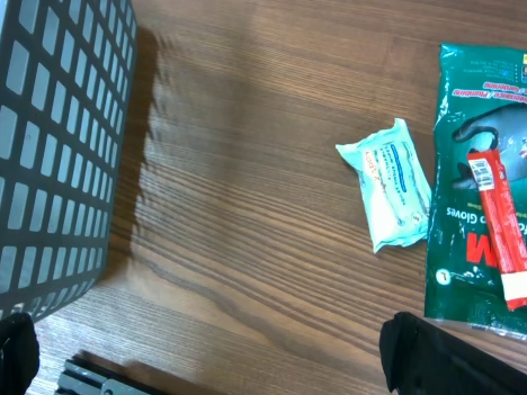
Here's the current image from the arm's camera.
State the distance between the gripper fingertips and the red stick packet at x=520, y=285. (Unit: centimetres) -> 38.5
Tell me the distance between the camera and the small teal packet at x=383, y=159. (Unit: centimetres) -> 36.2
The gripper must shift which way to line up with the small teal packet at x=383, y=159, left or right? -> right
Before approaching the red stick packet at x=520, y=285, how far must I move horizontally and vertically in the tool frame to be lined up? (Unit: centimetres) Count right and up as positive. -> [29.1, -14.9]
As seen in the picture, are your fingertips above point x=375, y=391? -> yes
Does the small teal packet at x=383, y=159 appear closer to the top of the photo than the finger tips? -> yes
